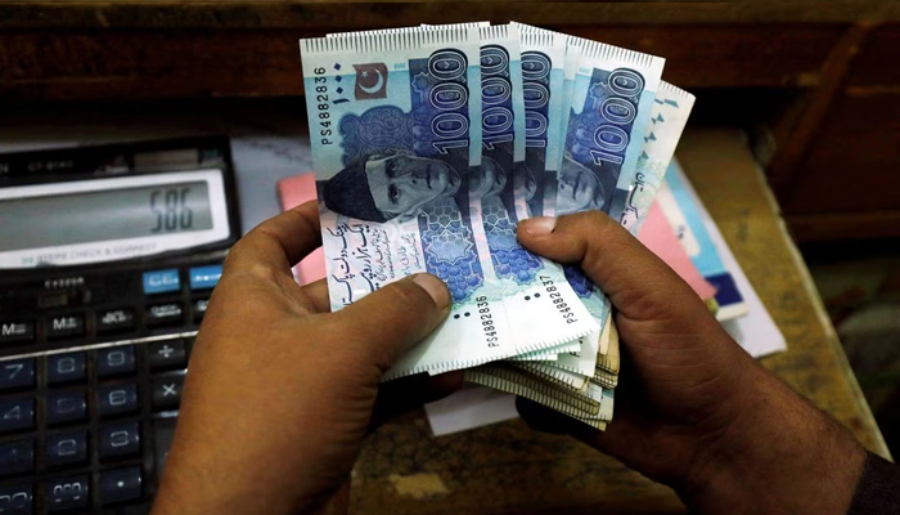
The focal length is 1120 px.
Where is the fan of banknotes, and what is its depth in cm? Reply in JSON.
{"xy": [478, 178], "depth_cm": 44.5}
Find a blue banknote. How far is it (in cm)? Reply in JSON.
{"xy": [419, 191], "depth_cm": 44.2}
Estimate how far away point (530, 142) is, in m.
0.448
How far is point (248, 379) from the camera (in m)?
0.378
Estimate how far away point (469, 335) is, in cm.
41.4
